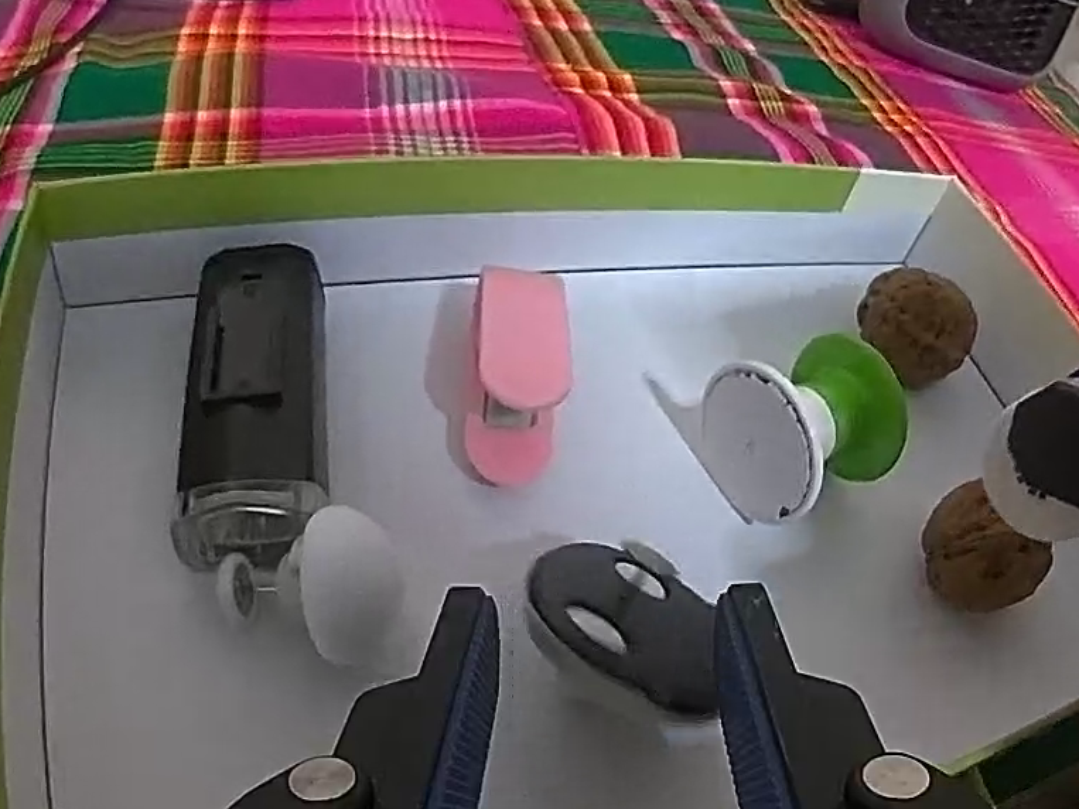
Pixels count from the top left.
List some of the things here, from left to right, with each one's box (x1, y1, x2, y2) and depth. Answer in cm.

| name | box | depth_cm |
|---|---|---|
| black plastic device | [173, 243, 328, 570] | 13.8 |
| pink plastic clip | [462, 266, 573, 487] | 16.2 |
| green and white knob | [699, 332, 908, 525] | 16.9 |

